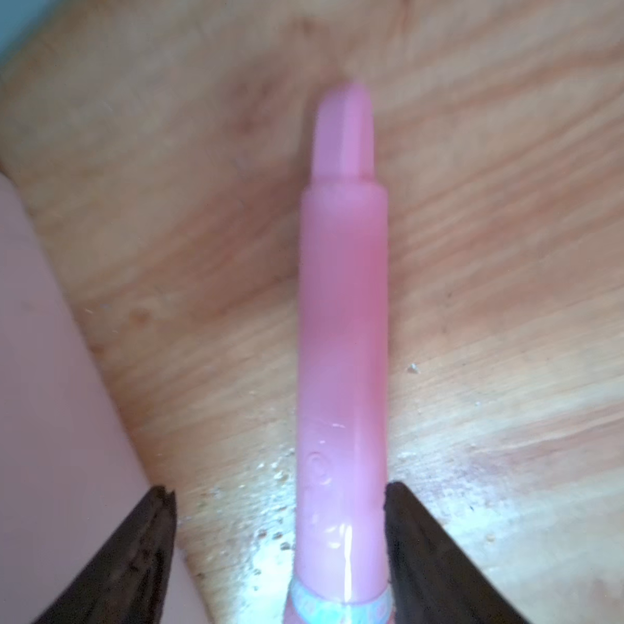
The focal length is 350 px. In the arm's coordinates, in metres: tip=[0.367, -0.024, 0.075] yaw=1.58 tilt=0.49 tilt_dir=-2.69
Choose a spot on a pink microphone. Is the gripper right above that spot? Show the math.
Pink microphone: at (340, 590)
Going straight down, the gripper lands at: (297, 463)
Error right in the image ≈ 0.015 m
Error up in the image ≈ -0.032 m
Image right, in the arm's axes = (cos(yaw), sin(yaw)) = (cos(1.58), sin(1.58)) = (-0.009, 1.000)
Image up, in the arm's axes = (-sin(yaw), cos(yaw)) = (-1.000, -0.009)
Move = error right × image right + error up × image up = 0.015 × (-0.009, 1.000) + (-0.032) × (-1.000, -0.009) = (0.032, 0.015) m
Goal = tip + move = (0.367, -0.024) + (0.032, 0.015) = (0.399, -0.009) m
Distance to move = √(0.032² + 0.015²) = 0.035 m
Lined up (within 0.02 m)? 0.035 ≥ 0.02, so no
